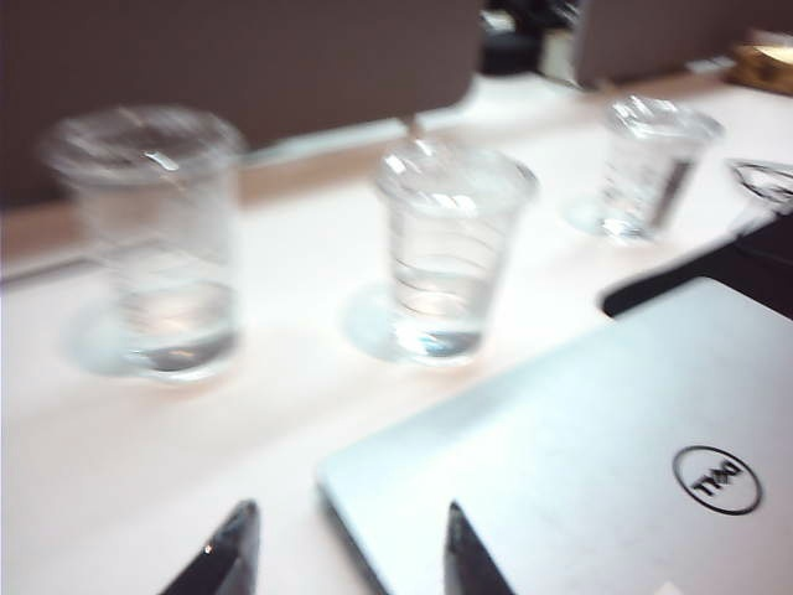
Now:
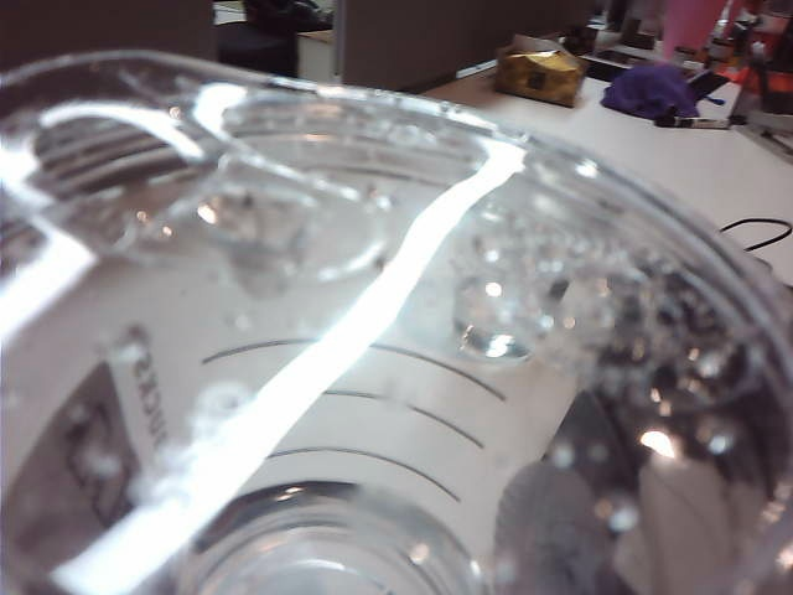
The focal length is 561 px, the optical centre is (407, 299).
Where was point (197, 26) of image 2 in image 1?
[471, 26]
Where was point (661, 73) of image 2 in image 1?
out of view
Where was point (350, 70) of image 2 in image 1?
[582, 59]
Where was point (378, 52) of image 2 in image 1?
[610, 46]
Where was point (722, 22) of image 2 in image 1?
out of view
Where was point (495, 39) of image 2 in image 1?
[734, 35]
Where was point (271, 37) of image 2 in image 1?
[527, 38]
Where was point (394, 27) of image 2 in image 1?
[627, 25]
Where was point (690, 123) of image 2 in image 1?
out of view
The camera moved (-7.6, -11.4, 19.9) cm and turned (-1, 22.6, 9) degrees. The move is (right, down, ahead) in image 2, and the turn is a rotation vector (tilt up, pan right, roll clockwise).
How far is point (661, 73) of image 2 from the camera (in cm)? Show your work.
Match in image 1: out of view, so can't triangulate
Depth by eye ≈ 93.8 cm
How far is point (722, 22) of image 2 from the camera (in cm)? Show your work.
Match in image 1: out of view, so can't triangulate
Depth by eye ≈ 141.5 cm
